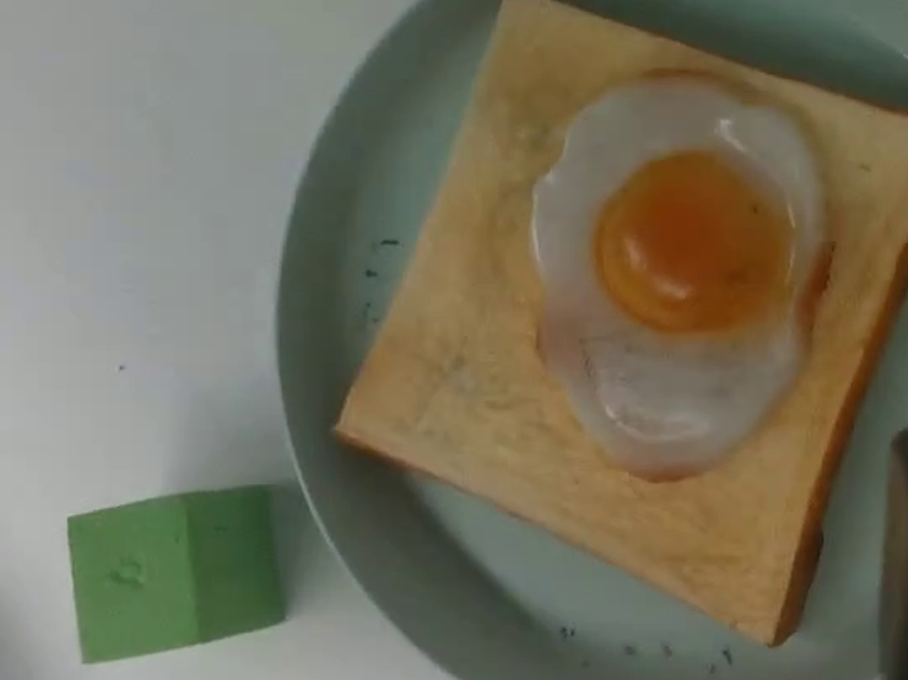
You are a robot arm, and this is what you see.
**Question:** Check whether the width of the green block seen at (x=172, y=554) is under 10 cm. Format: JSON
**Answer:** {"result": true}

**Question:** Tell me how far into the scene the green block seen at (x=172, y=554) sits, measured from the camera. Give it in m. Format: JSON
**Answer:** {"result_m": 0.359}

